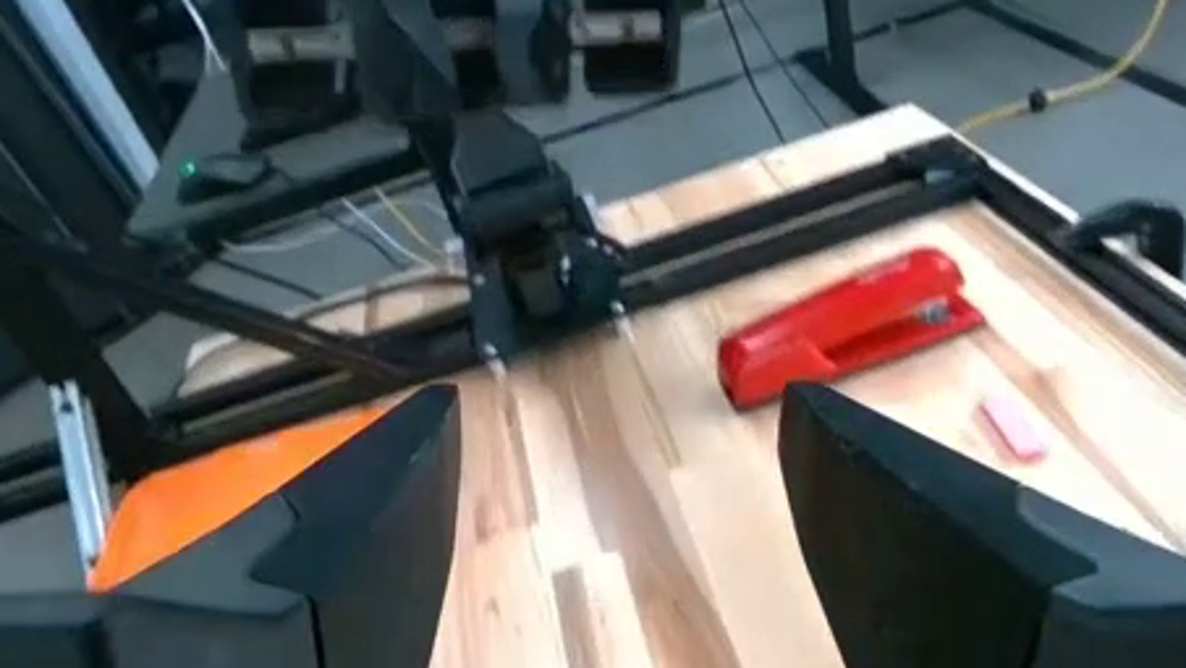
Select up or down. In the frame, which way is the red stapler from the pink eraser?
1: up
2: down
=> 1: up
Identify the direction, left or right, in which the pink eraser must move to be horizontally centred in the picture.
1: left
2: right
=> 1: left
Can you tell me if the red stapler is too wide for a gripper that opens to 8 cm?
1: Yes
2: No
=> 2: No
